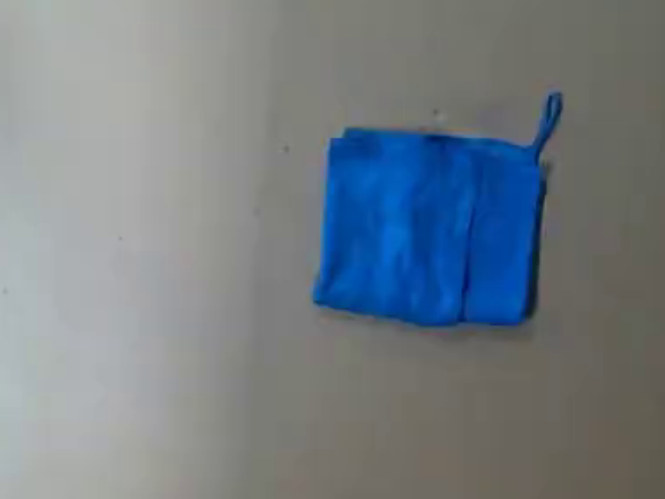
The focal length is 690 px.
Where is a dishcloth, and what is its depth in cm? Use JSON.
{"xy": [432, 225], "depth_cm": 55.3}
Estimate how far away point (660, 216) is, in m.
0.555
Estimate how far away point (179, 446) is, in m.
0.589
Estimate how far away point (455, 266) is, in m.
0.556
